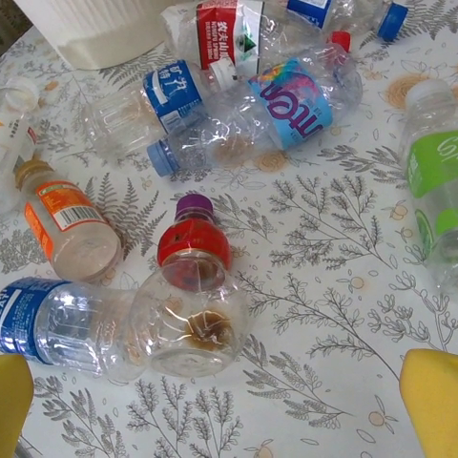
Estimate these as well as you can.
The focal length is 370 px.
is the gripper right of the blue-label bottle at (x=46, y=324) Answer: yes
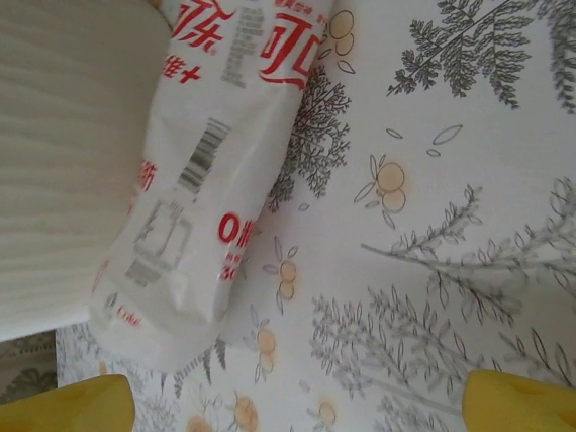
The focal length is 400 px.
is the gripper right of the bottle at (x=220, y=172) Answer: yes
